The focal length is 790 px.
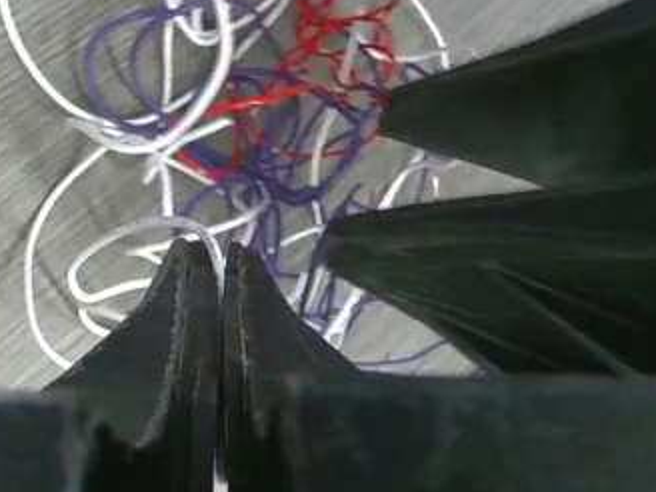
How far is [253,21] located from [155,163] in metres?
0.050

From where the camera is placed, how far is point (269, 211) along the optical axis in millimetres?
243

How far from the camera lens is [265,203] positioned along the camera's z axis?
24.1cm

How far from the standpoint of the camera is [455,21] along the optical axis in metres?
0.282

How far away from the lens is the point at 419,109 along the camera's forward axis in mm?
205

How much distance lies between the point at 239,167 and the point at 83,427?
0.638ft

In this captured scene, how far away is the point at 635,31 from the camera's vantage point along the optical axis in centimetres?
17.3

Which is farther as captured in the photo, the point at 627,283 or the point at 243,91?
the point at 243,91

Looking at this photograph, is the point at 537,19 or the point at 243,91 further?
the point at 537,19

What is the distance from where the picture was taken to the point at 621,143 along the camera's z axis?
195 mm

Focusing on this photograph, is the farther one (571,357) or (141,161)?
(141,161)

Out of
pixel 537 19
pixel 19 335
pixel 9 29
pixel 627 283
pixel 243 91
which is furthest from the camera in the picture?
pixel 537 19

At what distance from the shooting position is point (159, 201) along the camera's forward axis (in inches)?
8.41

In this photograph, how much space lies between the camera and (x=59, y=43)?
18.0 cm

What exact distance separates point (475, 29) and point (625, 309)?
0.167 m

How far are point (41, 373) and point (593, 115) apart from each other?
0.499 feet

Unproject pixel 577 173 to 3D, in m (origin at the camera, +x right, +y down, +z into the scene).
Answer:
(0.062, -0.019, 0.206)

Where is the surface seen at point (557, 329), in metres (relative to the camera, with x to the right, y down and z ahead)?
(0.044, 0.016, 0.160)

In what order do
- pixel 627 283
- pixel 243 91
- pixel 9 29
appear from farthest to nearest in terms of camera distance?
1. pixel 243 91
2. pixel 9 29
3. pixel 627 283

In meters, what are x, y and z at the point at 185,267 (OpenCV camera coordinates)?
(-0.023, 0.003, 0.125)

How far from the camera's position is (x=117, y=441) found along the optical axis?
0.041 m

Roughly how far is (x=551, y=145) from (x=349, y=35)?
3.06 inches
